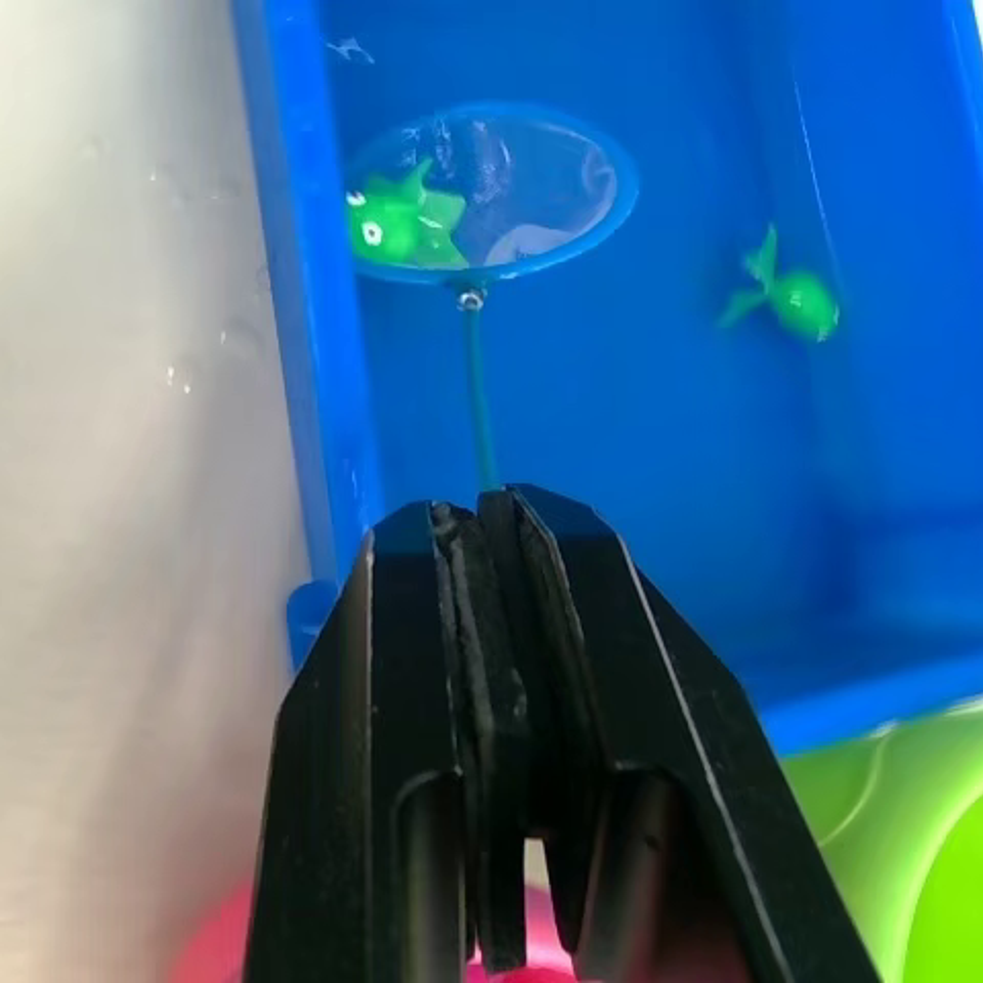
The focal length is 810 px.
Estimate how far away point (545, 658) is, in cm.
6.6
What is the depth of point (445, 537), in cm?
7.8
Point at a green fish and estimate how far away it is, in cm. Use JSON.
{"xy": [797, 295], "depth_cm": 23.8}
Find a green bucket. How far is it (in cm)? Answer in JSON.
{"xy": [943, 814], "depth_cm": 16.9}
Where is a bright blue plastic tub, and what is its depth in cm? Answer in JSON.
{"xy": [848, 502], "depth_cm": 23.7}
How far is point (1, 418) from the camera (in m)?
0.192
